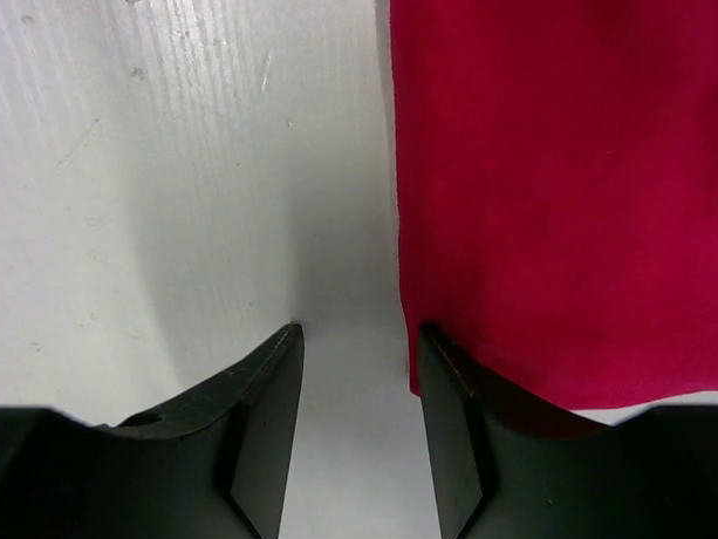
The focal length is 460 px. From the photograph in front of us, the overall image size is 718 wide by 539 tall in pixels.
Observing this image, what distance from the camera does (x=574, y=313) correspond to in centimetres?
13.9

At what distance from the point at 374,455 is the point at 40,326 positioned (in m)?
0.122

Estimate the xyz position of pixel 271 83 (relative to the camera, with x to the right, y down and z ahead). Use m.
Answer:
(-0.023, -0.048, 0.118)

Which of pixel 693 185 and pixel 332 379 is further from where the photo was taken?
pixel 332 379

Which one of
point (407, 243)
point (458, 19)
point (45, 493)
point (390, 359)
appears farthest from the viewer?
point (390, 359)

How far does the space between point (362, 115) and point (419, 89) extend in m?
0.016

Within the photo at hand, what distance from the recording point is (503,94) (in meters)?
0.113

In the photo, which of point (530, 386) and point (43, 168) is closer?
point (43, 168)

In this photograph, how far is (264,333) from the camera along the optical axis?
0.490ft

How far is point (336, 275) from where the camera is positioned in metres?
0.141

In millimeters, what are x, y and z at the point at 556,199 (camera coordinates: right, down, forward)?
(54, -19, 125)

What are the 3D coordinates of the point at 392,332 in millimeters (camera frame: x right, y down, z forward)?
(11, 20, 151)

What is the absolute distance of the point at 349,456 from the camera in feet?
0.568

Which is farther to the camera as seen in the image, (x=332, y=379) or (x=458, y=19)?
(x=332, y=379)

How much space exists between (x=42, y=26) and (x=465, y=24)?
0.102 meters

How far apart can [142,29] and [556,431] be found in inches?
4.88

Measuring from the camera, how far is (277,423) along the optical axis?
108 millimetres

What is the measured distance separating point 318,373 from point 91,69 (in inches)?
4.29

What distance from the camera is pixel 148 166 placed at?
0.126 metres

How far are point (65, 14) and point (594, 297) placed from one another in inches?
6.29

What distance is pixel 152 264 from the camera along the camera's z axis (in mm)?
138

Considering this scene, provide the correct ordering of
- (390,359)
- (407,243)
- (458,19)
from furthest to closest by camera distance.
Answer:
(390,359)
(407,243)
(458,19)

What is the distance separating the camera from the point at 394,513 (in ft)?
0.615
